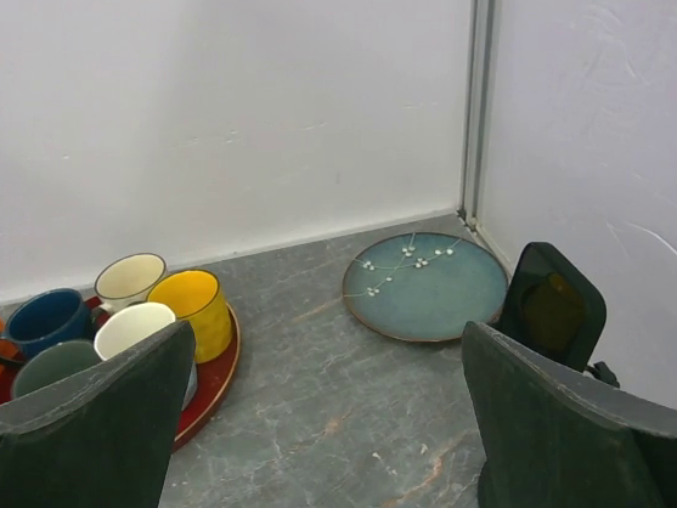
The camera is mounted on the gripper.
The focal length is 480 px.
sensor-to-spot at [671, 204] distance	406 millimetres.
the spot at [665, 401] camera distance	451 millimetres.
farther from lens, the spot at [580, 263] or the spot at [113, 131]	The spot at [113, 131].
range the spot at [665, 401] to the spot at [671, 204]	191 millimetres.
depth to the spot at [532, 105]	585 millimetres.
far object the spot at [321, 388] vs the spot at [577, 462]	The spot at [321, 388].
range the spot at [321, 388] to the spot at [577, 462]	474 millimetres.
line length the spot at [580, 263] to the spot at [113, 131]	617 millimetres.
